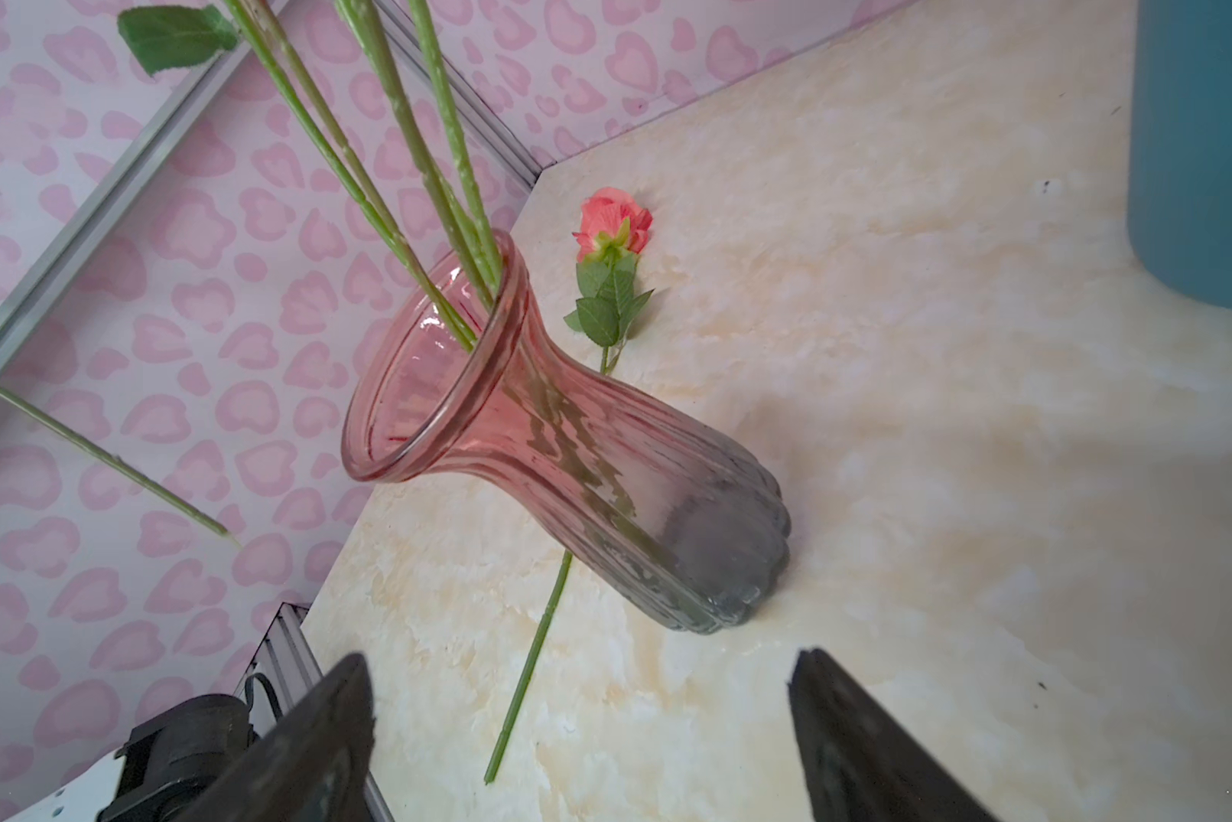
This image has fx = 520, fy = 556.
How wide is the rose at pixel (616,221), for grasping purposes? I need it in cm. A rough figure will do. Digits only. 7
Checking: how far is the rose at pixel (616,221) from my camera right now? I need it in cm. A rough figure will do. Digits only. 52
